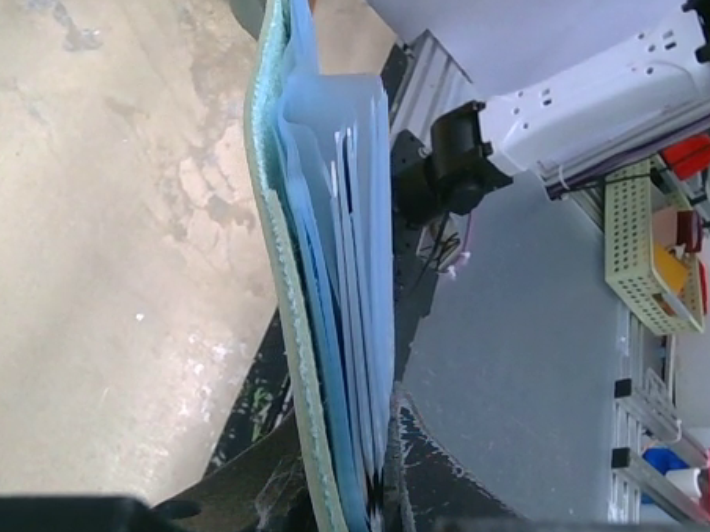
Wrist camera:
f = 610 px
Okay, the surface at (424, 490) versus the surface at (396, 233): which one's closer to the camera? surface at (424, 490)
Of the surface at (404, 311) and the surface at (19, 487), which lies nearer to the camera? surface at (19, 487)
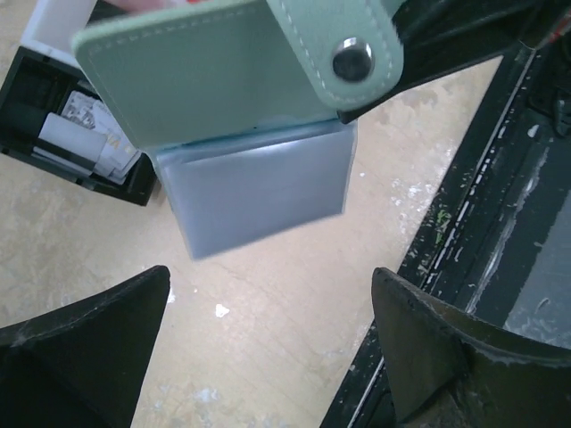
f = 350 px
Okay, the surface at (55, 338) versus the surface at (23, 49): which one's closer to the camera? surface at (55, 338)
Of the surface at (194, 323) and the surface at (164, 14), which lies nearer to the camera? surface at (164, 14)
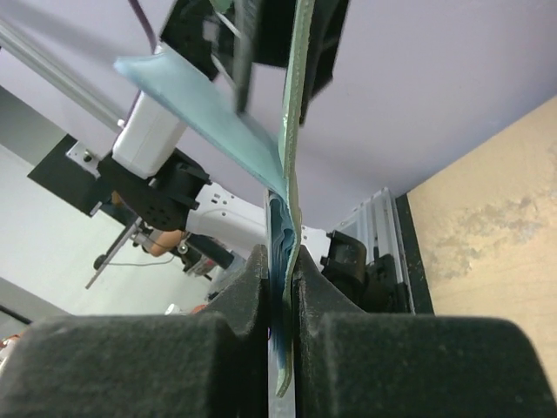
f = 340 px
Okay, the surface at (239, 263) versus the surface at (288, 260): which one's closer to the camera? surface at (288, 260)
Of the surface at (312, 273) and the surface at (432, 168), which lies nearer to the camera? surface at (312, 273)
